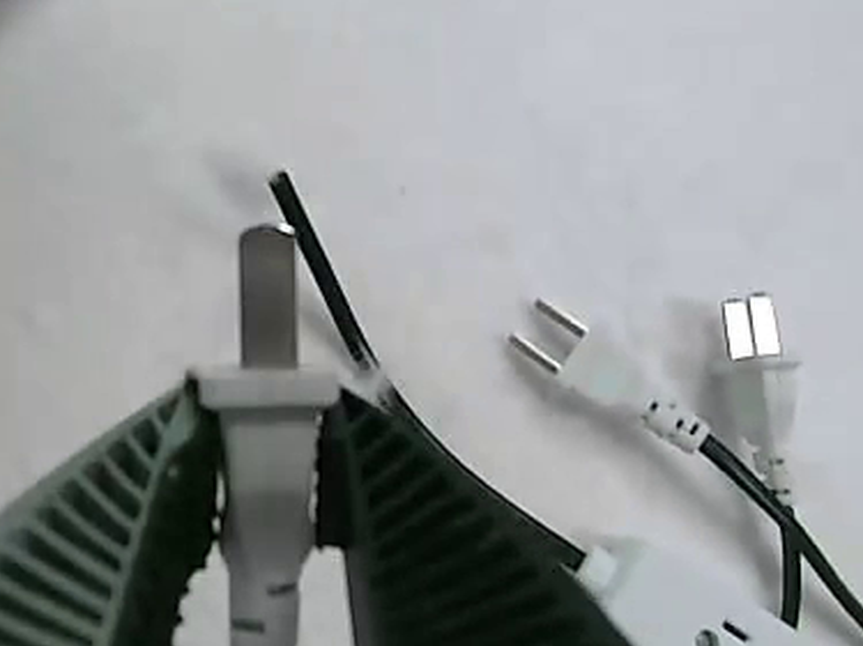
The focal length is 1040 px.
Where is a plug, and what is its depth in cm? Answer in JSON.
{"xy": [599, 371], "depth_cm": 28.1}
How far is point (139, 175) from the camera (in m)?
0.288
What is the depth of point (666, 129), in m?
0.307
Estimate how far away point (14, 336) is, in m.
0.272
